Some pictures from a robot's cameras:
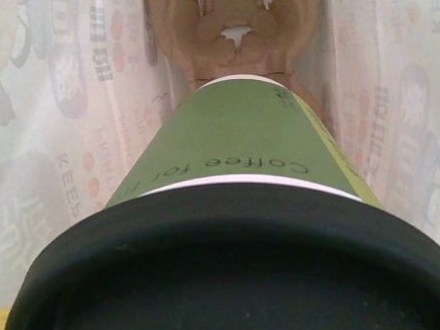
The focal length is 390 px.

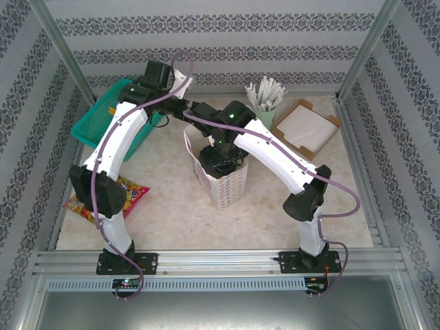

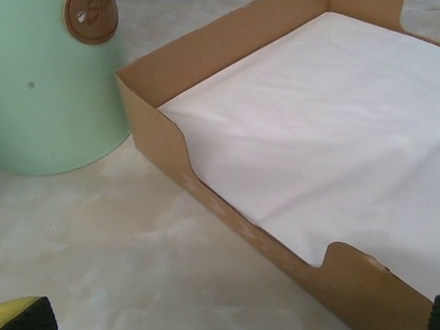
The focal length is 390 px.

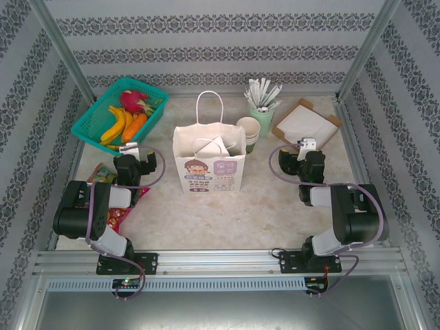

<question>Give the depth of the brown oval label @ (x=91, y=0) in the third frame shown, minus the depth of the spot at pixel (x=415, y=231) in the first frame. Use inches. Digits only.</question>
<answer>5.3</answer>
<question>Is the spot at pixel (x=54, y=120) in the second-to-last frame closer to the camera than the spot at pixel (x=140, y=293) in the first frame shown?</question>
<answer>no</answer>
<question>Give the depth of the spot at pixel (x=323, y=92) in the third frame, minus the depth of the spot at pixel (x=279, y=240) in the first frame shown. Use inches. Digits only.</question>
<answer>7.6</answer>
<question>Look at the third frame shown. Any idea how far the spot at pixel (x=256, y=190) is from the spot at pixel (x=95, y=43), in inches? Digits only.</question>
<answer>4.4</answer>
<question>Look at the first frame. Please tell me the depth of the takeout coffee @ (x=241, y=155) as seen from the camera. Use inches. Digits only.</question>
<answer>2.9</answer>
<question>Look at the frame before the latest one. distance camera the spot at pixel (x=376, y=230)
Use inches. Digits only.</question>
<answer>6.9</answer>
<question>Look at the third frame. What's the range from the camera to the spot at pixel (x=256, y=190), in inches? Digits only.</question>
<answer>7.8</answer>
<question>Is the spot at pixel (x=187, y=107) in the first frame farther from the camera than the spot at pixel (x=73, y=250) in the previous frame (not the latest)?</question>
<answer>no</answer>
